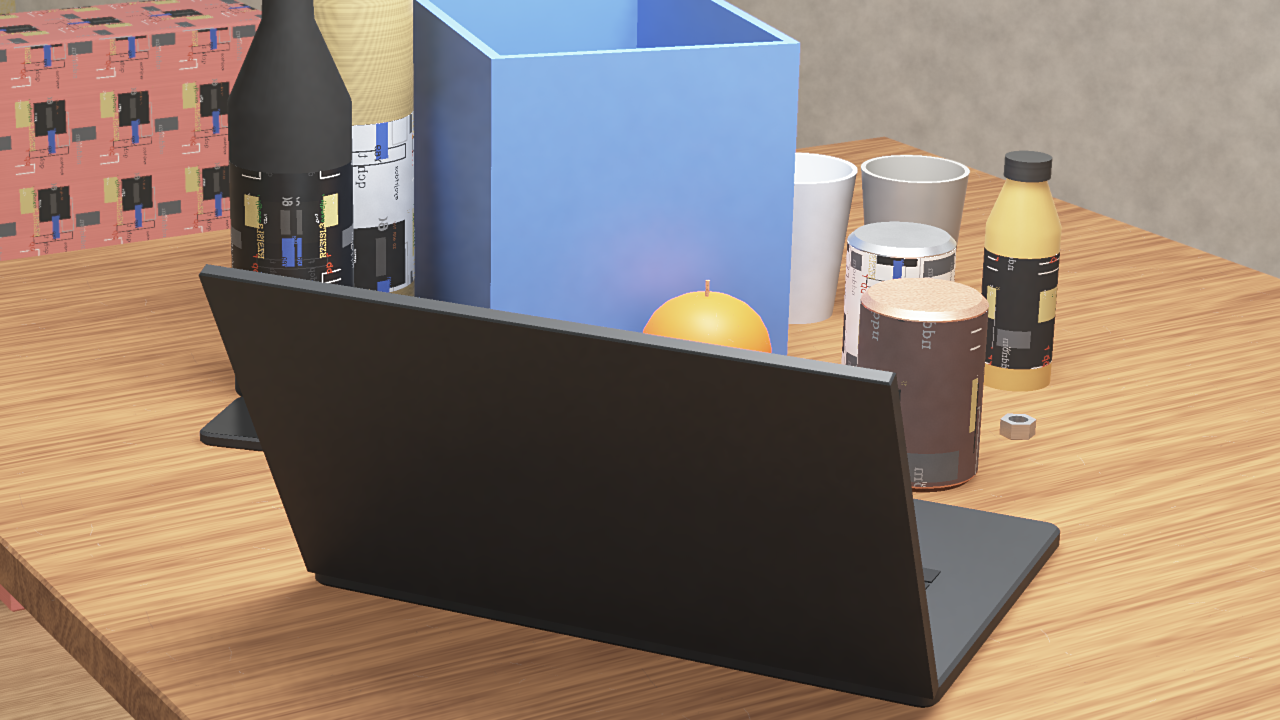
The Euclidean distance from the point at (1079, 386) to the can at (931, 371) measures 24cm.
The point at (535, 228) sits 168cm from the camera.
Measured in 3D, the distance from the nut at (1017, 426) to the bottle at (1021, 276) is 11cm.
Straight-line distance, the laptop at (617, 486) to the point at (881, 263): 39cm.
